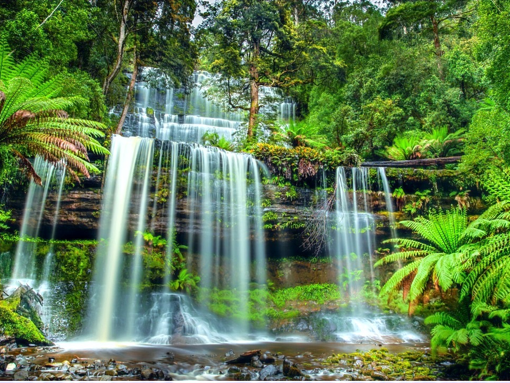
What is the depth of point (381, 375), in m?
4.602
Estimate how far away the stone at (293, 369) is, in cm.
464.8
